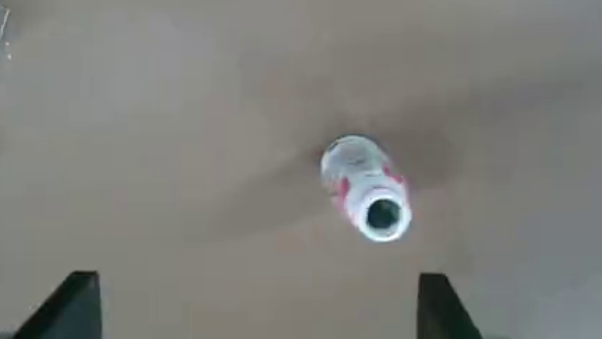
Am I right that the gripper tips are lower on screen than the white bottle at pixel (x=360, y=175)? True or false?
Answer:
True
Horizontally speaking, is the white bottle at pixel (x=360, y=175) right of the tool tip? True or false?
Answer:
True
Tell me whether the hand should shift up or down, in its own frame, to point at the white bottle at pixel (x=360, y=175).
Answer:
Down
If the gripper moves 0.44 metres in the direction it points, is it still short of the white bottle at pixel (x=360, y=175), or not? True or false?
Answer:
False
